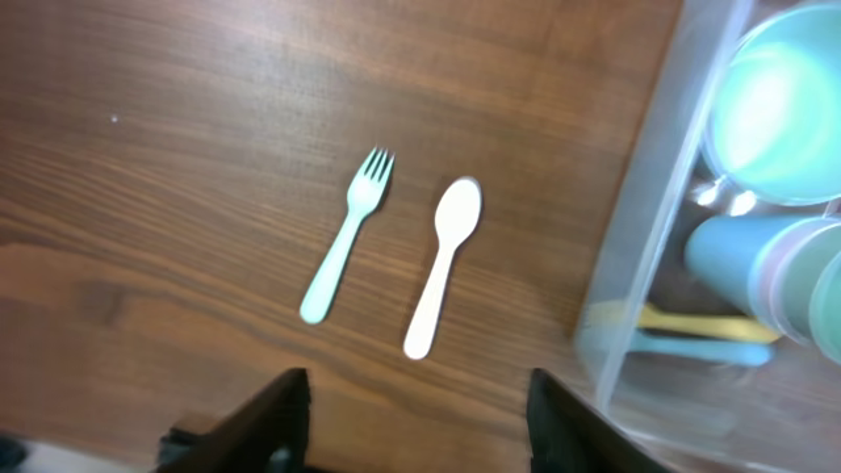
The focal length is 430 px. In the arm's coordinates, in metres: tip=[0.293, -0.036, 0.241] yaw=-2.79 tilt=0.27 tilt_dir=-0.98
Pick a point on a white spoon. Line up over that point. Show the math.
White spoon: pixel (460, 205)
Going straight down, the gripper lands at: (441, 221)
Gap right in the image ≈ 0.015 m
Gap up in the image ≈ 0.013 m
Image right, in the arm's axes = (cos(yaw), sin(yaw)) = (cos(-2.79), sin(-2.79)) = (-0.939, -0.344)
Image up, in the arm's axes = (-sin(yaw), cos(yaw)) = (0.344, -0.939)
Move = gap right · image right + gap up · image up = 0.015 · (-0.939, -0.344) + 0.013 · (0.344, -0.939) = (-0.010, -0.017) m
New position = tip + move = (0.293, -0.036) + (-0.010, -0.017) = (0.283, -0.053) m
Distance to move = √((-0.010)² + (-0.017)²) = 0.01972 m
Lined up before the move (within 0.02 m)? 0.01972 < 0.02, so yes
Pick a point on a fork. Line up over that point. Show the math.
Fork: pixel (369, 181)
Going straight down, the gripper lands at: (441, 221)
Gap right in the image ≈ -0.056 m
Gap up in the image ≈ 0.030 m
Image right, in the arm's axes = (cos(yaw), sin(yaw)) = (cos(-2.79), sin(-2.79)) = (-0.939, -0.344)
Image up, in the arm's axes = (-sin(yaw), cos(yaw)) = (0.344, -0.939)
Move = gap right · image right + gap up · image up = -0.056 · (-0.939, -0.344) + 0.030 · (0.344, -0.939) = (0.063, -0.009) m
New position = tip + move = (0.293, -0.036) + (0.063, -0.009) = (0.356, -0.045) m
Distance to move = √(0.063² + (-0.009)²) = 0.064 m
Lined up before the move (within 0.02 m)? 0.064 ≥ 0.02, so no
